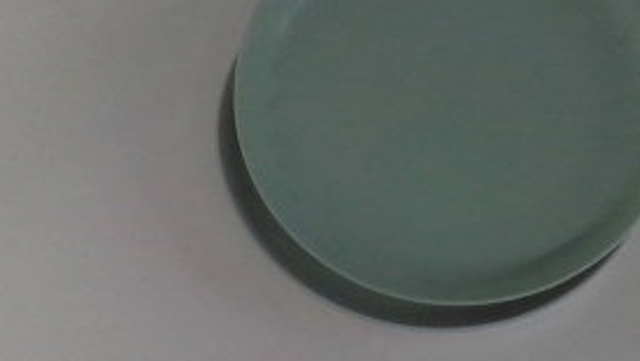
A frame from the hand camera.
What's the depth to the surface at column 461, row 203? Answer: That's 0.464 metres.
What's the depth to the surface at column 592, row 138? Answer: That's 0.465 metres.
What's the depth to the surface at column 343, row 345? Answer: That's 0.438 metres.
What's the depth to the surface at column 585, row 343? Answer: That's 0.430 metres.
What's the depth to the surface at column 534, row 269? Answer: That's 0.440 metres.
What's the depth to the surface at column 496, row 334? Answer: That's 0.435 metres.
